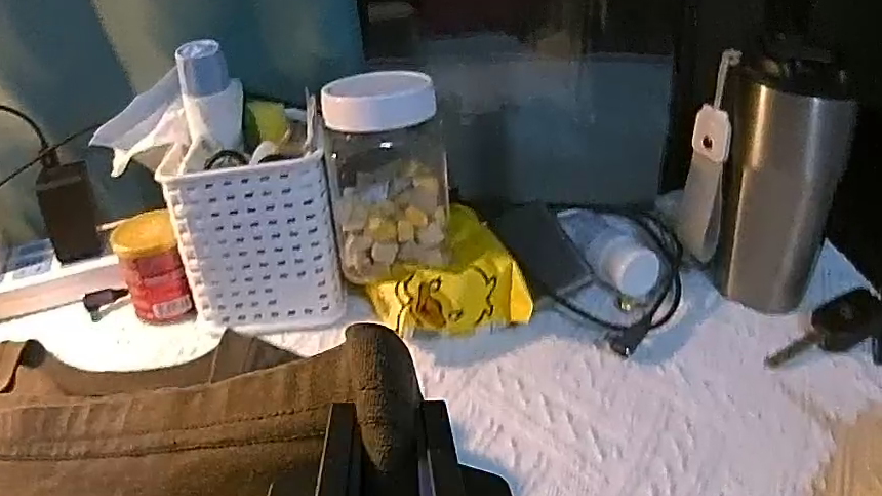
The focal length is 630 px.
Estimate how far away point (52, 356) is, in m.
0.38
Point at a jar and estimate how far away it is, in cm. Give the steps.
Position in the image: (383, 140)
Endpoints: (330, 183), (446, 168)
Apparent size = √((446 − 330)² + (183 − 168)²) = 117 px
Real size ≈ 6.6 cm
Depth = focal length × real size / apparent size = 630 × 6.6 / 117 = 35.5 cm
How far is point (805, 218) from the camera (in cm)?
32.2
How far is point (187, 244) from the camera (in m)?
0.37
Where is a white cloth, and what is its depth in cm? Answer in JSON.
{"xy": [674, 460], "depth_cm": 27.7}
